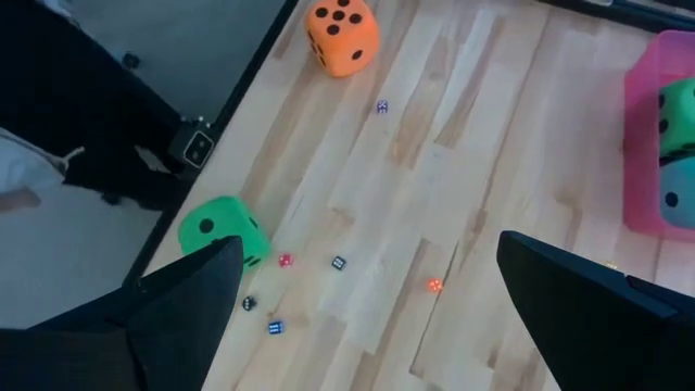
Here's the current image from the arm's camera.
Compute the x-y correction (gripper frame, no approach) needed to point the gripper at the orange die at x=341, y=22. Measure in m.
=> 0.016 metres left, 0.102 metres up
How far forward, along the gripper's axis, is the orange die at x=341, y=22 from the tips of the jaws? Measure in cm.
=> 41.0 centimetres
